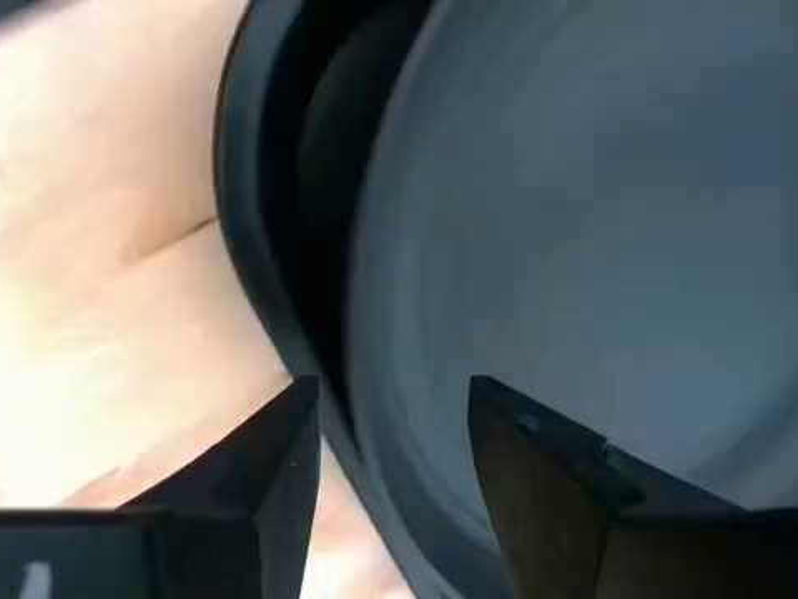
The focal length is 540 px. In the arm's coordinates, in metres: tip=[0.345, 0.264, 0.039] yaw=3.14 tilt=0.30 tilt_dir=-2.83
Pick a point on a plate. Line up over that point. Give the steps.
Plate: at (620, 217)
Going straight down, the gripper lands at: (357, 345)
Error right in the picture ≈ 0.090 m
Error up in the picture ≈ 0.029 m
Picture right, in the arm's axes = (cos(yaw), sin(yaw)) = (cos(3.14), sin(3.14)) = (-1.000, 0.002)
Picture up, in the arm's axes = (-sin(yaw), cos(yaw)) = (-0.002, -1.000)
Move = error right × picture right + error up × picture up = 0.090 × (-1.000, 0.002) + 0.029 × (-0.002, -1.000) = (-0.090, -0.029) m
Goal = tip + move = (0.345, 0.264) + (-0.090, -0.029) = (0.255, 0.235) m
Distance to move = √((-0.090)² + (-0.029)²) = 0.095 m
Lined up before the move (within 0.02 m)? 0.095 ≥ 0.02, so no
